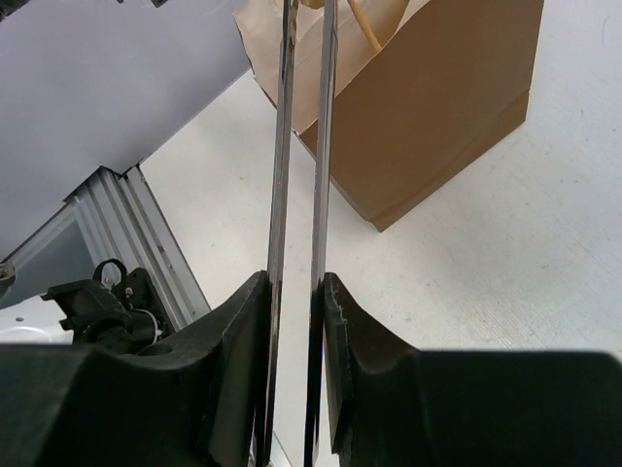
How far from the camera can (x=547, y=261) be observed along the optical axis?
0.392 meters

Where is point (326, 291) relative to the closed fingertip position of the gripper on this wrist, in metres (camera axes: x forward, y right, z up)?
(-0.026, 0.011, 0.000)

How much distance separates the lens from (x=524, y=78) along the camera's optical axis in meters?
0.363

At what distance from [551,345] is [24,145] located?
0.724 metres

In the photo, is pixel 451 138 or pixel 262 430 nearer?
pixel 262 430

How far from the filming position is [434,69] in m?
0.284

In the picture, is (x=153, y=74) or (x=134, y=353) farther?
(x=153, y=74)

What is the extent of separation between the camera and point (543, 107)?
433mm

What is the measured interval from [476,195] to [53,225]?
0.690 meters

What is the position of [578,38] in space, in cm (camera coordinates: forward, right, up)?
(44.0, 31.2, 23.4)

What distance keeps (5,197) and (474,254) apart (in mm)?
695

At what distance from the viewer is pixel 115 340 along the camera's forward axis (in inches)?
17.01

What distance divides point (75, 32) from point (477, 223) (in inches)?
21.66

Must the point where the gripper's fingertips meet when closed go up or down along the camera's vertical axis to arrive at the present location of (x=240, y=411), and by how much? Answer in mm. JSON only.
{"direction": "down", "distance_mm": 25}

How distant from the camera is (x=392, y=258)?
45.0 centimetres

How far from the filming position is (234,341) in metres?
0.084

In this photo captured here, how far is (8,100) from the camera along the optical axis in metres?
0.498

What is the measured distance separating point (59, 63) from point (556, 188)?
24.80 inches

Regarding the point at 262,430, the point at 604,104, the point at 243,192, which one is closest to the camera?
the point at 262,430

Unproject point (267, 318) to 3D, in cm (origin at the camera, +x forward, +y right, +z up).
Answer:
(13.0, -1.5, -2.7)

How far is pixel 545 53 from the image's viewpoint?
1.471 feet

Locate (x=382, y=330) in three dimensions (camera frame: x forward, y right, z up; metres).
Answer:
(0.091, 0.017, -0.022)

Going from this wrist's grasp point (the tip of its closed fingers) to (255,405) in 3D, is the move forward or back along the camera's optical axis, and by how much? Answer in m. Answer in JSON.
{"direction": "back", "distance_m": 0.036}

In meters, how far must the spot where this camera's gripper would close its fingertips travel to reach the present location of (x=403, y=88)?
0.198

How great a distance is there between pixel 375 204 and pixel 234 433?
33.4 cm

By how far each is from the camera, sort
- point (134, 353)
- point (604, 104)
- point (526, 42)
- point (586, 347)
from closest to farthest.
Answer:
point (526, 42)
point (586, 347)
point (604, 104)
point (134, 353)

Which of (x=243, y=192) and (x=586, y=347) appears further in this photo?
(x=243, y=192)
